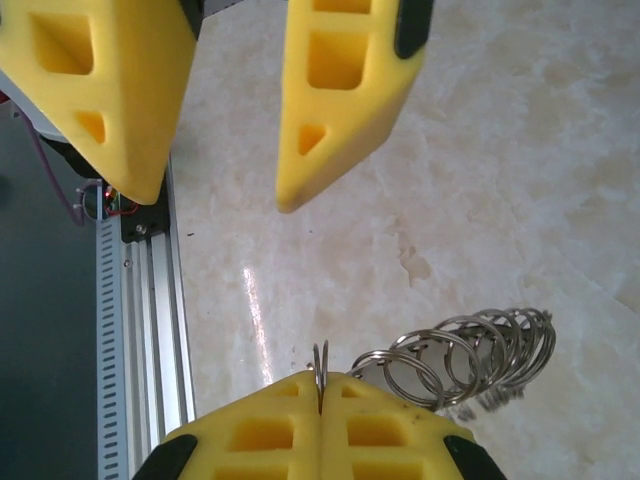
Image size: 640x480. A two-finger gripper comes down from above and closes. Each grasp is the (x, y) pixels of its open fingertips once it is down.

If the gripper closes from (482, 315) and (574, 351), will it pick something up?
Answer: No

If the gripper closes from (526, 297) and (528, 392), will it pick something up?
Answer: Yes

